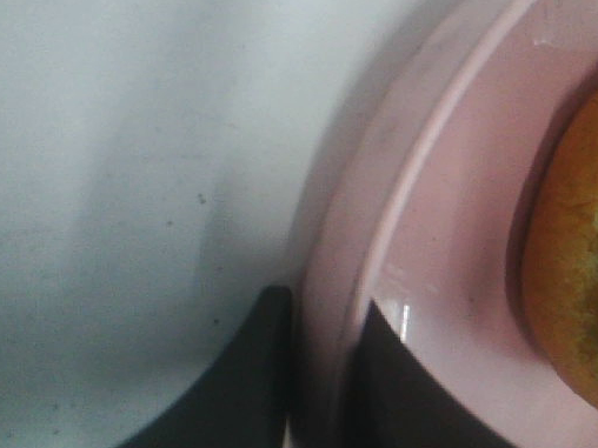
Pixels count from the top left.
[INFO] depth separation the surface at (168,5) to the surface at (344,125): 0.024 meters.
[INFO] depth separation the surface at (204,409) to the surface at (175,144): 0.021 meters.
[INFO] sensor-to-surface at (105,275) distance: 0.095 meters.
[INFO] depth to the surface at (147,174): 0.095 meters.
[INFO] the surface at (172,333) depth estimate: 0.104 meters.
